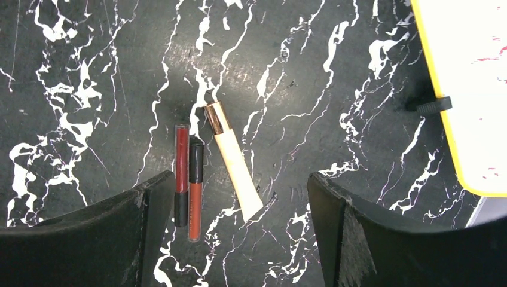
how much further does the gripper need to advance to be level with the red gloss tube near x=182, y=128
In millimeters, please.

87 mm.

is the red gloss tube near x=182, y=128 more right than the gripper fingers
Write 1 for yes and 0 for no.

0

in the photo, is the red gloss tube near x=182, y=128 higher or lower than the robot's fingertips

Higher.

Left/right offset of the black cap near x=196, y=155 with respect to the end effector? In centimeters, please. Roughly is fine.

5 cm left.

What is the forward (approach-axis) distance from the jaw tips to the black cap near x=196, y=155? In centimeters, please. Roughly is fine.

7 cm.

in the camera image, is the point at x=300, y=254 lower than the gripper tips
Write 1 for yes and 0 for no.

1.

